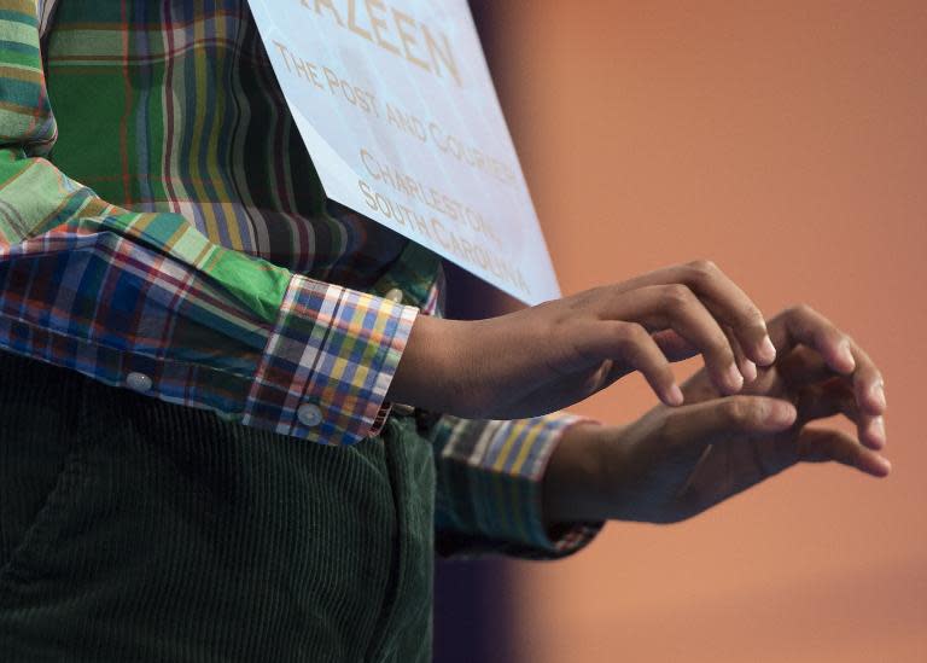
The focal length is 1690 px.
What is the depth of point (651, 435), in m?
1.032
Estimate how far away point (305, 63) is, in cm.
83.4
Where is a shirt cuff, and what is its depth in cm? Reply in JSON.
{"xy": [328, 364], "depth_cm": 76.5}
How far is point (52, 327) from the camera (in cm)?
75.7
